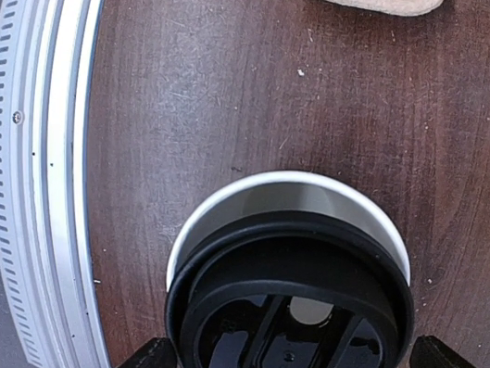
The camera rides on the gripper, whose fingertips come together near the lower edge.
| the black lid @ <257, 361> sideways correction | left 0.01 m |
| distance from camera to the black lid @ <257, 361> | 0.09 m |
